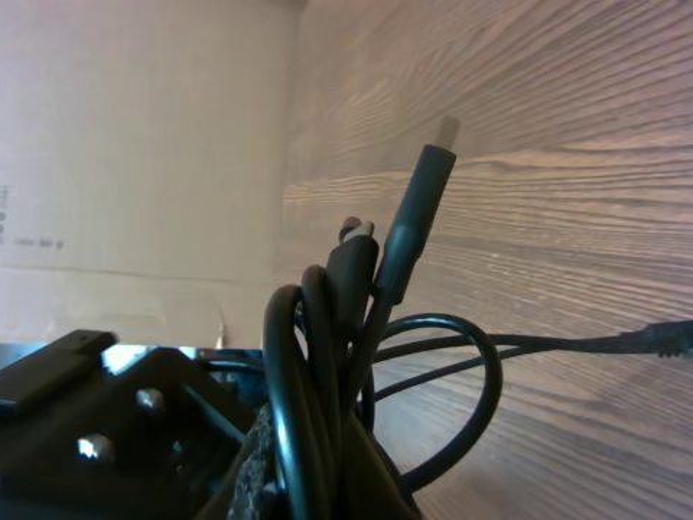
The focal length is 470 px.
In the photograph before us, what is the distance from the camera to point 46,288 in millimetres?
882

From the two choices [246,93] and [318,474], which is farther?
[246,93]

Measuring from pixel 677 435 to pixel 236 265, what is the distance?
34.77 inches

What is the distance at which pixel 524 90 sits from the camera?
1.236ft

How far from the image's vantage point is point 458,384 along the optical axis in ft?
1.40

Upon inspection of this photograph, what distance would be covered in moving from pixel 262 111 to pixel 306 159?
22.7 centimetres

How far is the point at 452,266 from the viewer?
0.45 m

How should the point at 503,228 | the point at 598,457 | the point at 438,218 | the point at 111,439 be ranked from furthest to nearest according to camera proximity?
the point at 438,218
the point at 503,228
the point at 598,457
the point at 111,439

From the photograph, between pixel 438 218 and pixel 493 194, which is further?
pixel 438 218

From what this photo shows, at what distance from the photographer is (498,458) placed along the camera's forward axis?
14.69 inches

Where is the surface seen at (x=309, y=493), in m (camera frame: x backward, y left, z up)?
(-0.063, 0.005, -0.031)

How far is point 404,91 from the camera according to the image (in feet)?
1.83

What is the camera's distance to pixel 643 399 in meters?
0.27

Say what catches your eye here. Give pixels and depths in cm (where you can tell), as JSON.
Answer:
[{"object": "cardboard box", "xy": [96, 159], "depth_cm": 90.6}, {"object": "USB plug", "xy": [441, 145]}]

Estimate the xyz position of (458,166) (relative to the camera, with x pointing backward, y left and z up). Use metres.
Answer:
(-0.449, -0.106, 0.088)

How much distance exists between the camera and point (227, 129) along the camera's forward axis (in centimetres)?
100.7

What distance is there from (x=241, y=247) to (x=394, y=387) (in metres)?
0.61

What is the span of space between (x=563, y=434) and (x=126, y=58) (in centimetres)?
99.0
